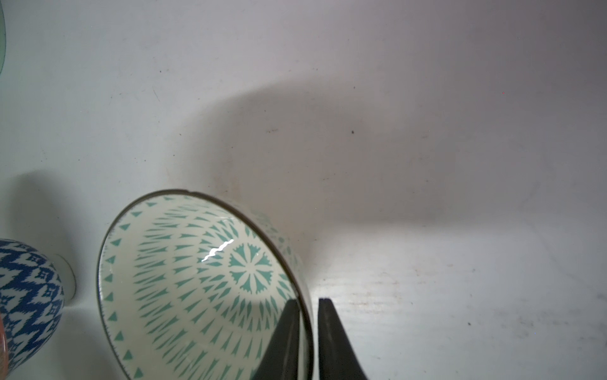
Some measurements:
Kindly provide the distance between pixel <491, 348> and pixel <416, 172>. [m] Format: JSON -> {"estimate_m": 0.102}
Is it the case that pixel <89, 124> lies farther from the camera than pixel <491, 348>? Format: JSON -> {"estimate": true}
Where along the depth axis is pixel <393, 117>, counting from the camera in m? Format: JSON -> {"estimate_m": 0.116}
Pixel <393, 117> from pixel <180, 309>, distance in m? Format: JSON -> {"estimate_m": 0.162}
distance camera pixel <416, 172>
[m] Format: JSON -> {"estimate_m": 0.116}
